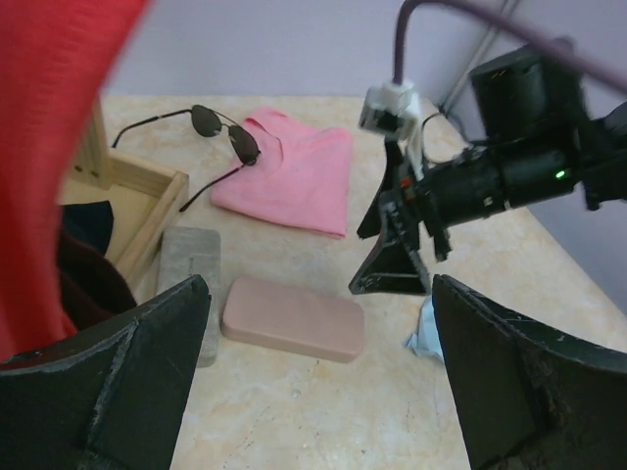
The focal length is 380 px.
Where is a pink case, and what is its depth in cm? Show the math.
Location: (272, 315)
Edges: (226, 305), (363, 333)
Size in the image = sqrt((363 - 226)^2 + (333 - 305)^2) = 140 px
True size: about 16.0 cm
Depth = focal length * true size / size in the image = 380 * 16.0 / 140 = 43.4 cm
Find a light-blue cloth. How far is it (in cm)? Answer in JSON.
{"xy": [423, 342], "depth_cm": 48.6}
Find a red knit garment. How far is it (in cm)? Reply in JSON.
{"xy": [60, 44], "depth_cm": 6.9}
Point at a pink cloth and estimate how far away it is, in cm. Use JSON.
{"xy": [295, 186], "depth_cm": 57.4}
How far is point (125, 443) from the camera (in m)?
0.087
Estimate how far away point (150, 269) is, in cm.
44.4
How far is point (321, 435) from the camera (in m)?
0.390
